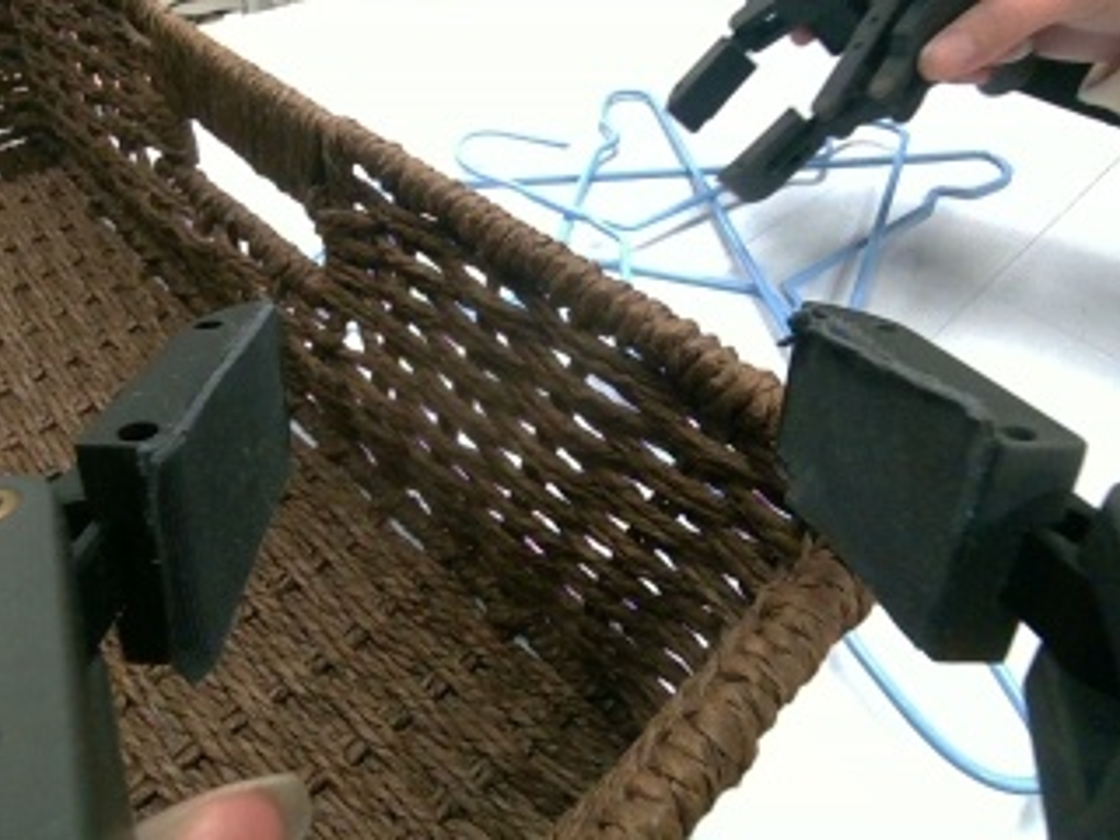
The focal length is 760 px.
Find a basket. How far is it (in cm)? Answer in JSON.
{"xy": [551, 603], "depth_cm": 19.9}
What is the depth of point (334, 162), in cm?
18.5
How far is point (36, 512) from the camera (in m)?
0.072
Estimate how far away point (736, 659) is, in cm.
9.1
